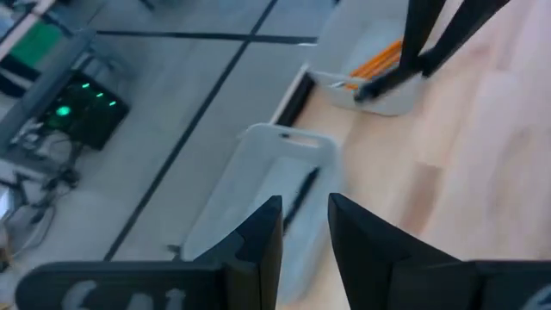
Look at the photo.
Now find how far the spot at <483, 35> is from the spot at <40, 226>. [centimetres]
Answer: roughly 304.9 centimetres
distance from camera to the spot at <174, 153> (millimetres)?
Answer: roughly 1922 millimetres
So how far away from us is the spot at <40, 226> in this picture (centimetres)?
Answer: roughly 229.1 centimetres
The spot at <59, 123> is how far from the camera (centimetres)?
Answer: roughly 218.2 centimetres
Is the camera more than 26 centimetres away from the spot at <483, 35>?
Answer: yep
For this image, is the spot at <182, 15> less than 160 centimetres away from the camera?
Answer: nope
